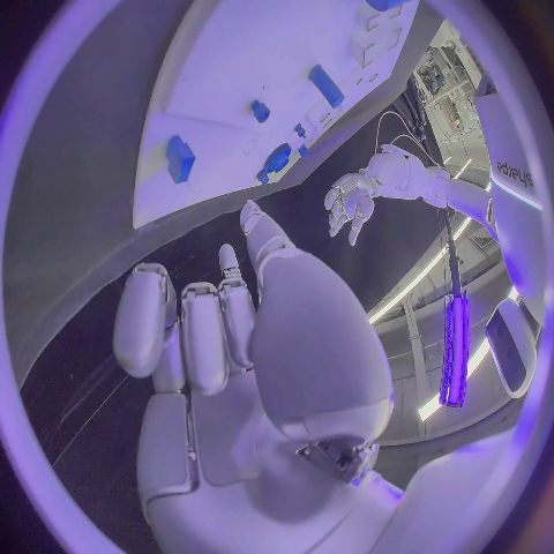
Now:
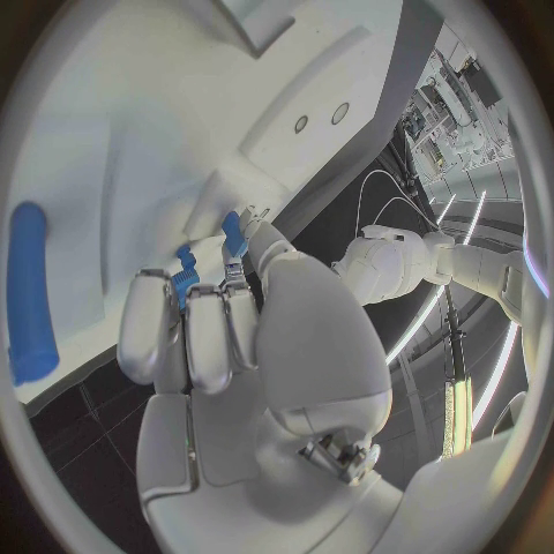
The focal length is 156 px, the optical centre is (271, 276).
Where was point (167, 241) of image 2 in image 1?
[299, 114]
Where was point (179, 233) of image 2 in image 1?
[303, 113]
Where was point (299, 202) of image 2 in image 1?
[338, 124]
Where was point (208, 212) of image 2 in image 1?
[319, 107]
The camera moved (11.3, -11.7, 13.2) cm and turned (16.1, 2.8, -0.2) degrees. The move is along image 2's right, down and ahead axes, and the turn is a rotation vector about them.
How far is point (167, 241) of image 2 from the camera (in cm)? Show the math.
Same point in image 1: (299, 114)
Lens distortion: too large to triangulate
Depth ≈ 10.3 cm
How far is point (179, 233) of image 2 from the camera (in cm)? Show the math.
Same point in image 1: (303, 113)
Lens distortion: too large to triangulate
Depth ≈ 10.8 cm
